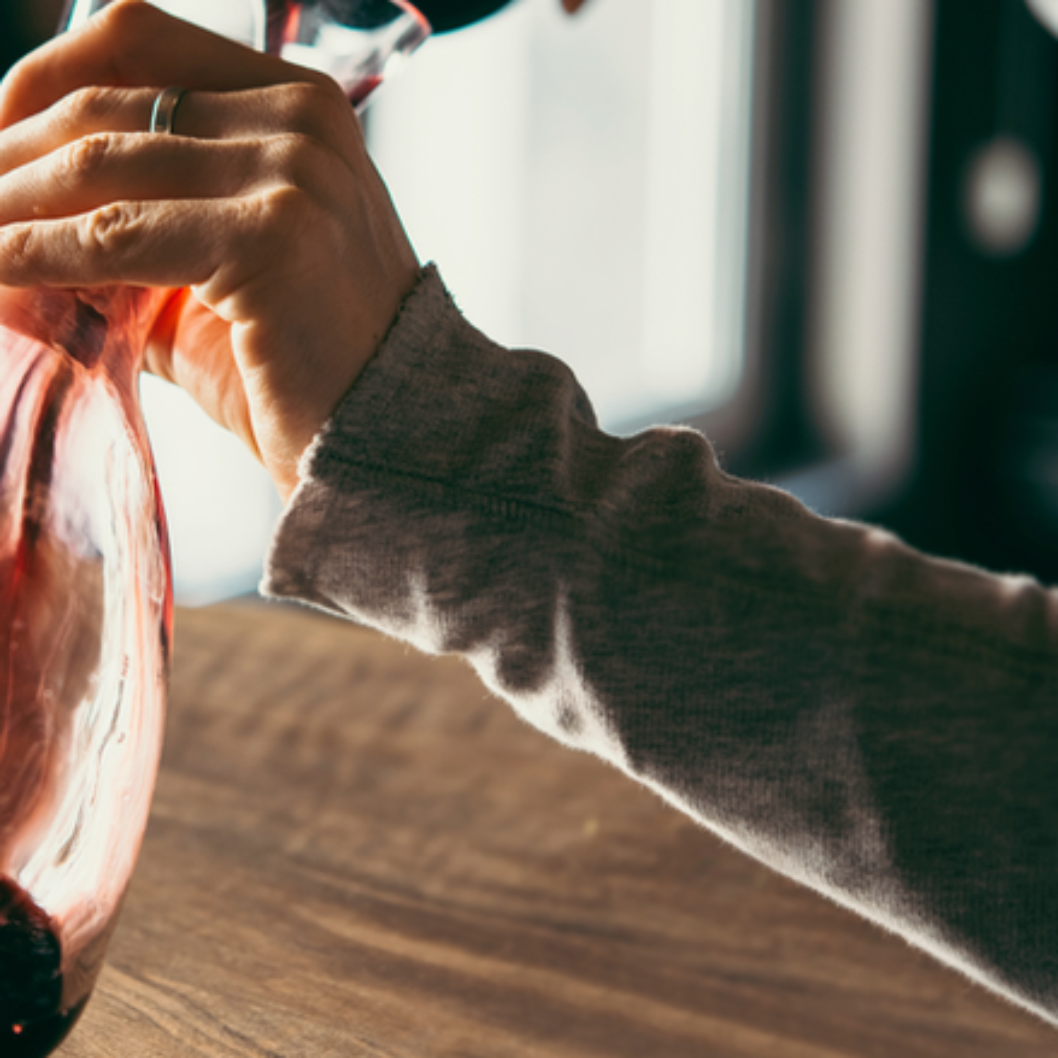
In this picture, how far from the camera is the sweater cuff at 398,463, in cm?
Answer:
Roughly 51.2 centimeters
